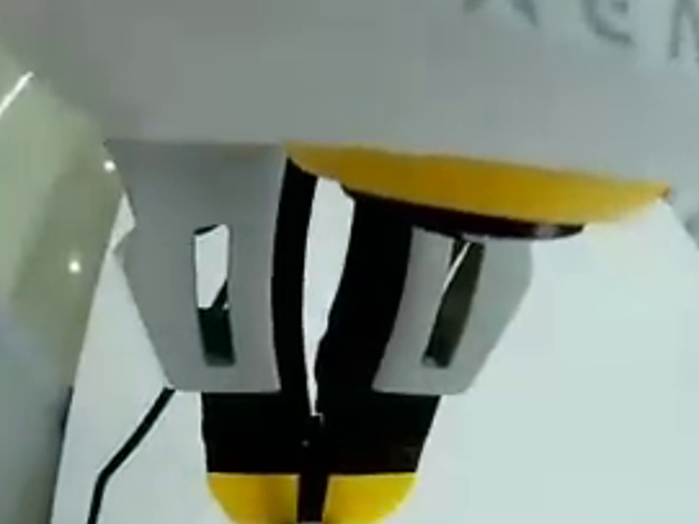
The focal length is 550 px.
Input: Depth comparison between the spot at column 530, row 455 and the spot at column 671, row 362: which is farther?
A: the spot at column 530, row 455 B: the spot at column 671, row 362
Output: B
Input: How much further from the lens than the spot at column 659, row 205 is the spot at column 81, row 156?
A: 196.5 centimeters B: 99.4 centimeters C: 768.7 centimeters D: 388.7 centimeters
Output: B
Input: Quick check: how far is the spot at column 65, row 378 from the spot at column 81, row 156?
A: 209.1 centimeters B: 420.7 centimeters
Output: A
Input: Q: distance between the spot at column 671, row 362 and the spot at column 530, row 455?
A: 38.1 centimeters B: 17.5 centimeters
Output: A
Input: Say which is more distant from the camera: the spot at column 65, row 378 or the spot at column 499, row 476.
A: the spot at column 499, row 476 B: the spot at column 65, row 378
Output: A
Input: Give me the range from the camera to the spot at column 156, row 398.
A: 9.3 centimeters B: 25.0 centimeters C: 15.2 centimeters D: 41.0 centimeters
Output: D
